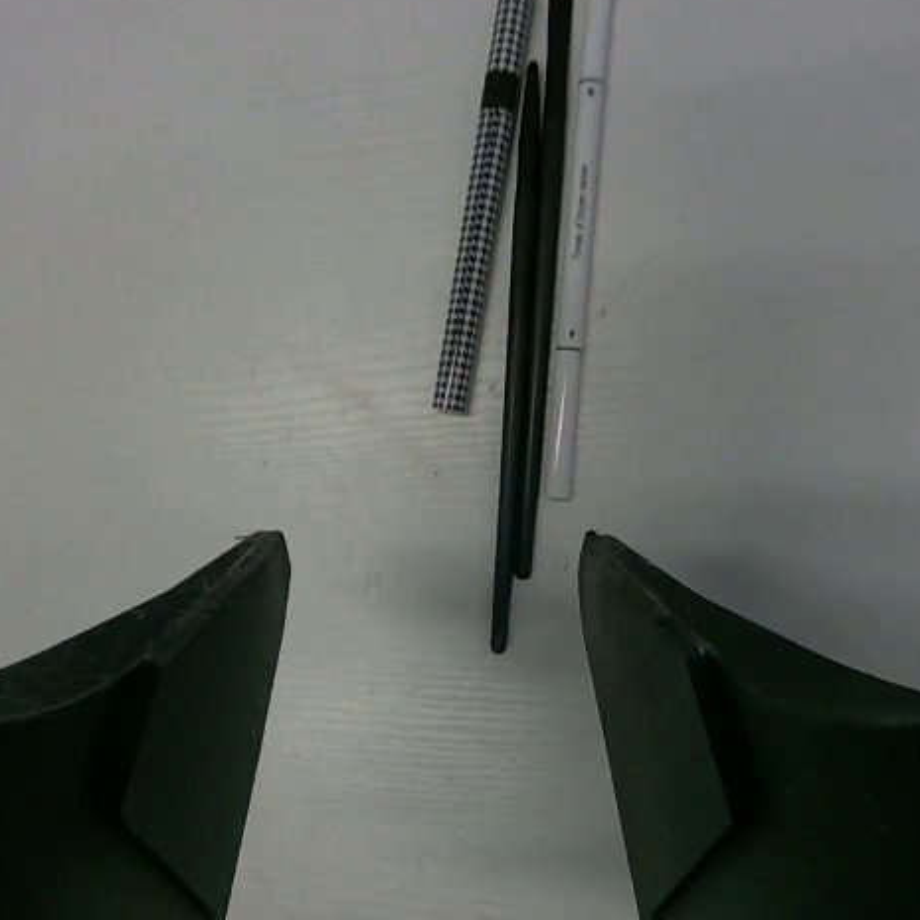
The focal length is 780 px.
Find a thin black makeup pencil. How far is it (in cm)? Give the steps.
Pixel: (527, 149)
Edges: (502, 650), (535, 63)
Span in the image = sqrt((535 - 502)**2 + (650 - 63)**2) = 588 px
Physical span ~ 16.0 cm
Depth = focal length * physical span / span in the image = 780 * 16.0 / 588 = 21.2 cm
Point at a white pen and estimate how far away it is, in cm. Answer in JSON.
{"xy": [584, 167], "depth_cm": 21.1}
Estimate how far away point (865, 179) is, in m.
0.197
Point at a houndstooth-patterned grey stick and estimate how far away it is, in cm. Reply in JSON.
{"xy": [497, 123], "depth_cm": 21.2}
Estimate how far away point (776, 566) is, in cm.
19.7
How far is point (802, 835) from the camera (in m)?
0.061
